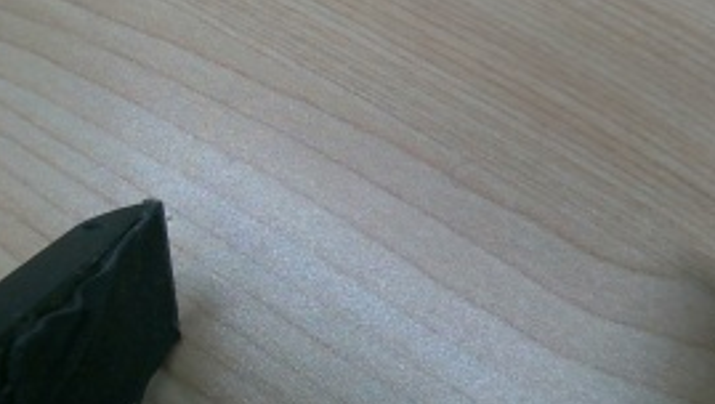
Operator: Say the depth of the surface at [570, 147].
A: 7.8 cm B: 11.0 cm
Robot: B
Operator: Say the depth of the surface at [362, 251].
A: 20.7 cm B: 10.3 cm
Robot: B
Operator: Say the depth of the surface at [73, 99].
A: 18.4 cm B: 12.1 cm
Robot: B
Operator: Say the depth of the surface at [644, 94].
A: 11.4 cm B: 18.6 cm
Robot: A
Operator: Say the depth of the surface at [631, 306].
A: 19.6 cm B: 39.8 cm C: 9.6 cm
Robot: C
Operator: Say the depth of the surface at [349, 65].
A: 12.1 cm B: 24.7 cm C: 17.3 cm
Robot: A
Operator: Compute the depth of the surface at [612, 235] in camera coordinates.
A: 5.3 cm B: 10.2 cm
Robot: B
